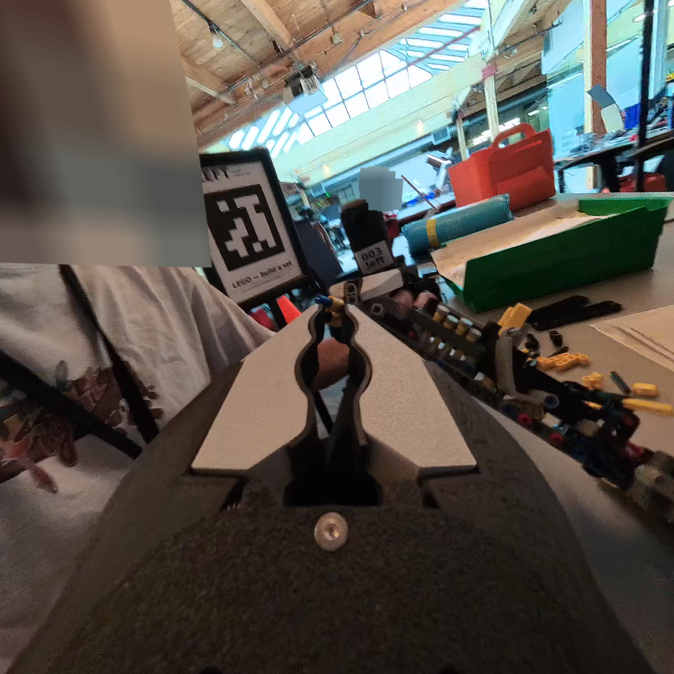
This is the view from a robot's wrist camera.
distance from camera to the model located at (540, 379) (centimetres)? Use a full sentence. The model located at (540, 379) sits 16.3 centimetres from the camera.
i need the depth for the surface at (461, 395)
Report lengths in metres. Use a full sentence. Relative to the camera, the surface at (461, 395) sits at a depth of 0.083 metres.
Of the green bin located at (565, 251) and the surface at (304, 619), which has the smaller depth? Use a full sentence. Checking the green bin located at (565, 251) against the surface at (304, 619), the one with less depth is the surface at (304, 619).
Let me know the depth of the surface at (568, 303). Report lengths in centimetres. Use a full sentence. The surface at (568, 303) has a depth from the camera of 42.5 centimetres.
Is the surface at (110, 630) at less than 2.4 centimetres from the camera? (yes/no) no
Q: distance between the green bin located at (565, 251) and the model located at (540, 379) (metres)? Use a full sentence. Measured point to point, the green bin located at (565, 251) and the model located at (540, 379) are 0.406 metres apart.
